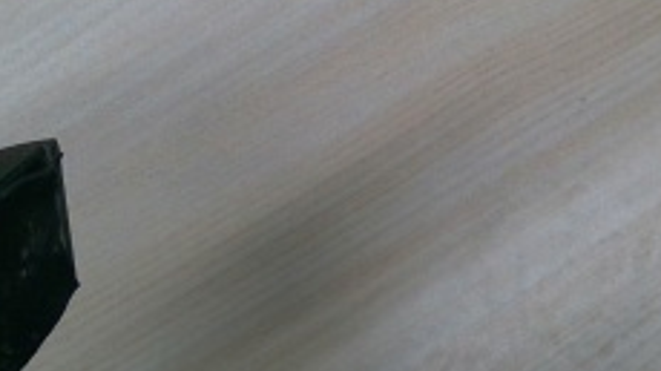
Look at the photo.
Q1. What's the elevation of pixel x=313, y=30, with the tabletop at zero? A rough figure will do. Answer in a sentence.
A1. It's 0.00 m up.

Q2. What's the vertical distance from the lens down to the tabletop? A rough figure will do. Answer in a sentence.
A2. The camera is at 0.16 m.

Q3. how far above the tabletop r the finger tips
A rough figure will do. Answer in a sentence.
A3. The tips are 0.05 m up.

